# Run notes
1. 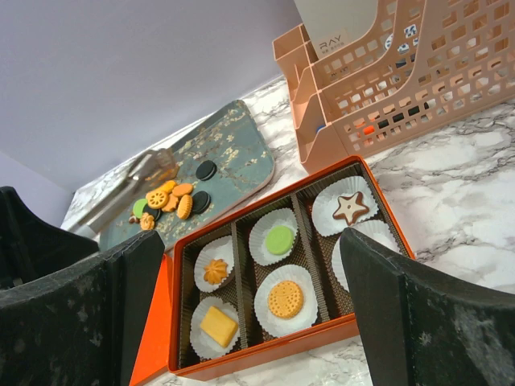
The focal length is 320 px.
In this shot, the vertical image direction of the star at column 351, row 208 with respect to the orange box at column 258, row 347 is up.
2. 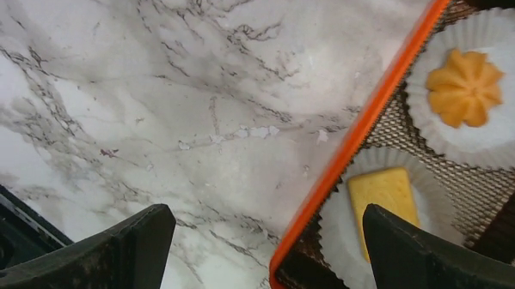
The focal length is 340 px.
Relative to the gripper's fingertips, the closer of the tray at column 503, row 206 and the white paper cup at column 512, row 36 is the tray.
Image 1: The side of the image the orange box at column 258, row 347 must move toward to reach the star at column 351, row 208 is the right.
